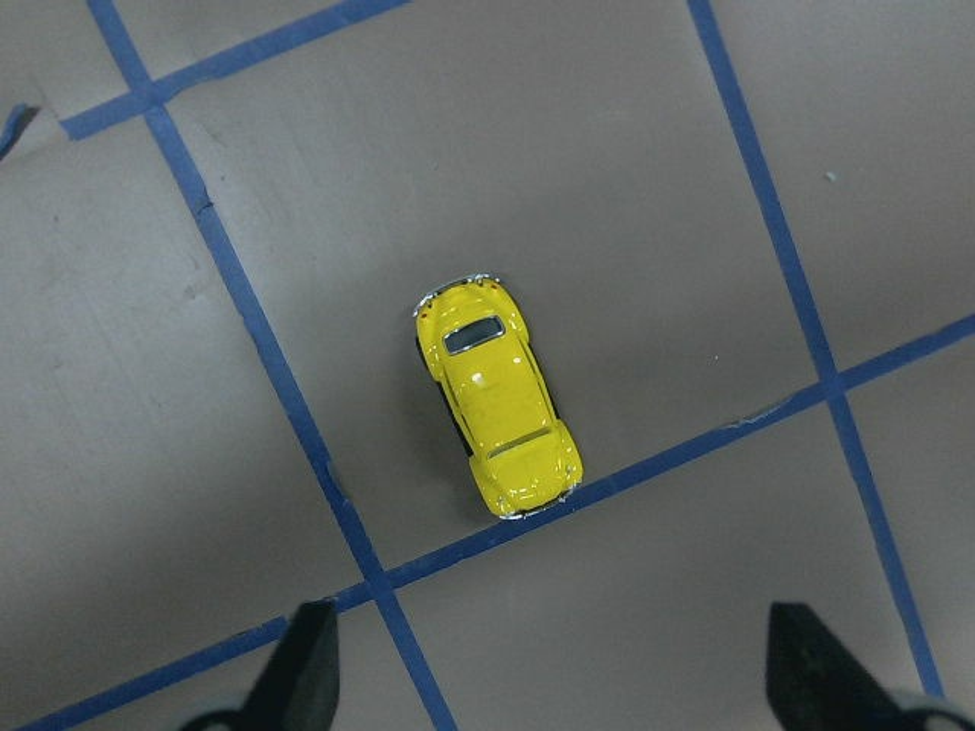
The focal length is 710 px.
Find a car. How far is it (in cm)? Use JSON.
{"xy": [473, 331], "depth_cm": 29.7}
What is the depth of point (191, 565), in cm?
33.0
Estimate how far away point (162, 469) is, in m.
0.323
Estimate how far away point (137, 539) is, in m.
0.326
